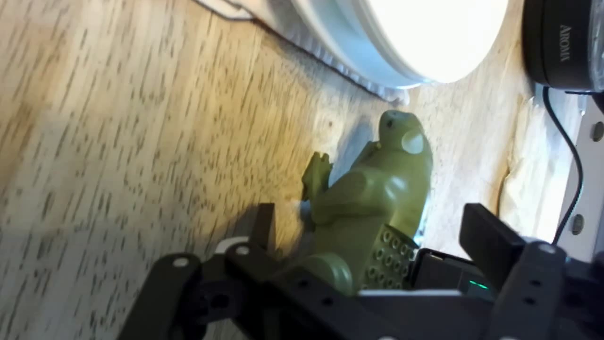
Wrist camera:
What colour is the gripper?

The gripper is black.

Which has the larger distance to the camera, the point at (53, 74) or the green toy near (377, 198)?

The green toy near (377, 198)

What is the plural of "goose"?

The plural of "goose" is "geese".

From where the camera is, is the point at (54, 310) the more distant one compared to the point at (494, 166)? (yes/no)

No

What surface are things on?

They are on a wooden surface with a visible grain.

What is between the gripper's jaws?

A green toy is between the gripper's jaws.

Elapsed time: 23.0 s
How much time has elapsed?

23.0 seconds

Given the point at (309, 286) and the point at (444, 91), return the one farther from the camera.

The point at (444, 91)

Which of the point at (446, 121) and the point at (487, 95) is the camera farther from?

The point at (487, 95)

